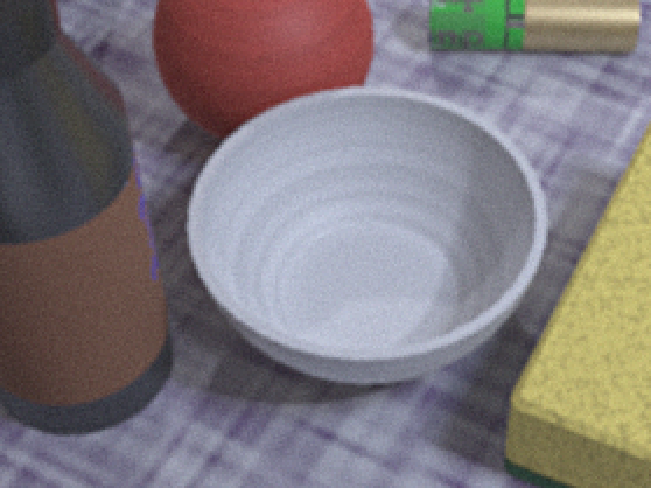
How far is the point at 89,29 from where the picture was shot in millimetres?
484

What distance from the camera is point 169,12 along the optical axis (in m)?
0.41

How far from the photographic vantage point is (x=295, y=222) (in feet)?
1.36

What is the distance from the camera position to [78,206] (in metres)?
0.32

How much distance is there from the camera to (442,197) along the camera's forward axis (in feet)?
1.35

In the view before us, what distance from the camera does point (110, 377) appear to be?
0.37 meters

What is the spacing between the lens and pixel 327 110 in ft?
1.33
